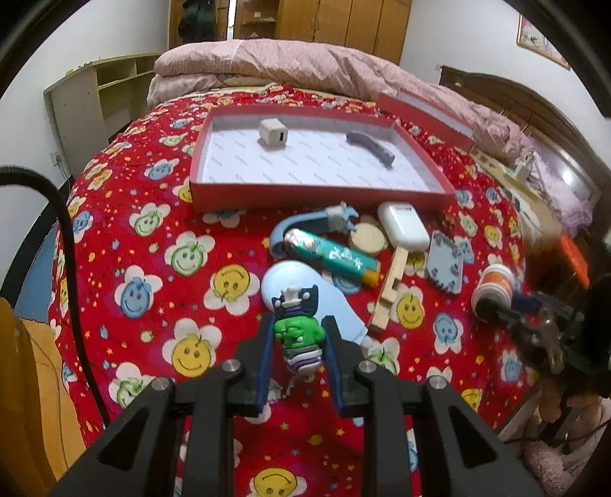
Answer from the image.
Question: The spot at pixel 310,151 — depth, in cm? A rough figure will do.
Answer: 26

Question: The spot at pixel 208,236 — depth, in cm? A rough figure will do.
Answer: 18

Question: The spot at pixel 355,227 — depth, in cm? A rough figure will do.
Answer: 19

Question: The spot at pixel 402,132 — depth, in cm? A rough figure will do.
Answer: 29

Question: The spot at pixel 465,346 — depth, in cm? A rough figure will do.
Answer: 15

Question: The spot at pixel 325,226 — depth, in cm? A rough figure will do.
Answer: 19

